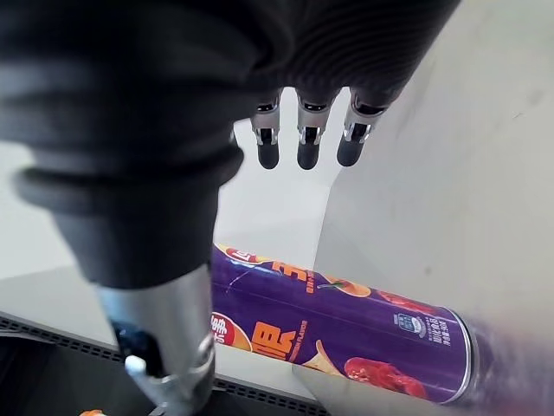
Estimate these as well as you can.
(1) Does the spot at pixel (x=289, y=189) lie farther from the camera than the spot at pixel (x=354, y=83)? True or false?
Solution: true
(2) Please compute the straight-line distance between the spot at pixel (x=416, y=62) and the spot at pixel (x=543, y=384). Answer in millimetres. A rough figure will do. Leave out the unit.
Solution: 194
(3) how far away is the spot at pixel (x=354, y=83) from the spot at pixel (x=205, y=219)
Answer in millimetres. A rough figure will do. Leave out the unit.
Solution: 59
(4) Give an estimate of the distance between the spot at pixel (x=359, y=30) and the spot at pixel (x=354, y=138). Answer in millimetres. A rough figure will do. Leave out the unit.
Solution: 96
